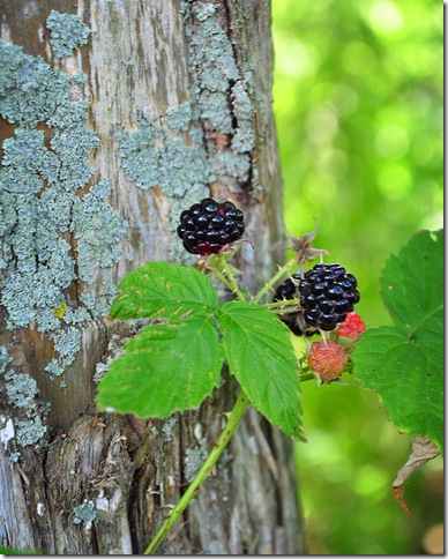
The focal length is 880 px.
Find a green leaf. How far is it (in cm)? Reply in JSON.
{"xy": [410, 340], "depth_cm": 21.8}
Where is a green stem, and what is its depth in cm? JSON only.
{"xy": [201, 472], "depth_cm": 21.6}
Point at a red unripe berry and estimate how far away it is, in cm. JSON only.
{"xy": [327, 359], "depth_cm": 20.8}
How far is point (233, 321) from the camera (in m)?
0.202
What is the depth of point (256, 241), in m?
0.250
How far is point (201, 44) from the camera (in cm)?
22.5
